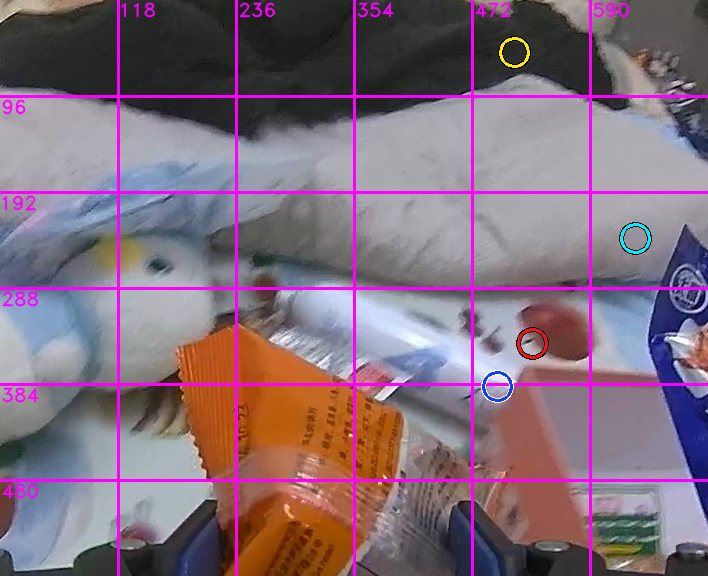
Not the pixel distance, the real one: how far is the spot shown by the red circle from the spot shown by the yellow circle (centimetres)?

50.2 centimetres.

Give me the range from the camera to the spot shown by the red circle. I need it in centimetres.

63.3 centimetres.

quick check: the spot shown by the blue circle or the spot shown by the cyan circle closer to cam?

The spot shown by the blue circle.

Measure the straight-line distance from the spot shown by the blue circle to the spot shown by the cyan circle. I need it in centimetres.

31.8 centimetres.

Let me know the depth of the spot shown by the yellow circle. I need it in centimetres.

91.3 centimetres.

